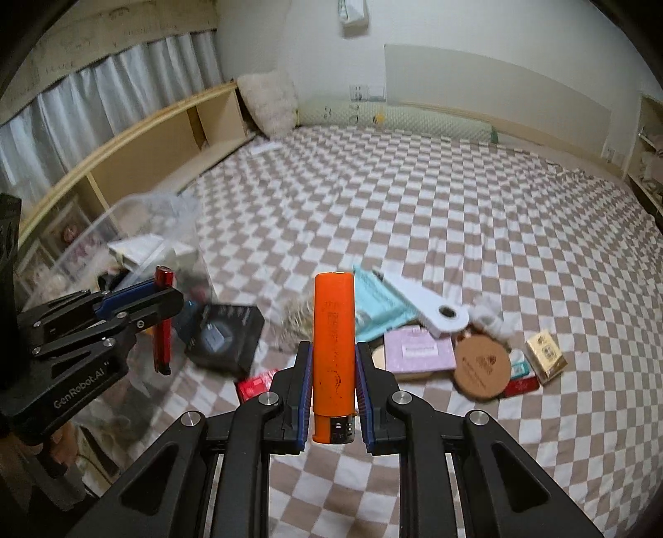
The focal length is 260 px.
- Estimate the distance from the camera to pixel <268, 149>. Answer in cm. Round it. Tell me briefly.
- Somewhere near 87 cm.
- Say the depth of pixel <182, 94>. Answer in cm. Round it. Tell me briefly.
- Roughly 80 cm from the viewpoint.
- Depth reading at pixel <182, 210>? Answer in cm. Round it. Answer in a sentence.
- It's about 33 cm away.
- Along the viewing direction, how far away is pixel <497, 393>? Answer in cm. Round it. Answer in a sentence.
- That's 26 cm.
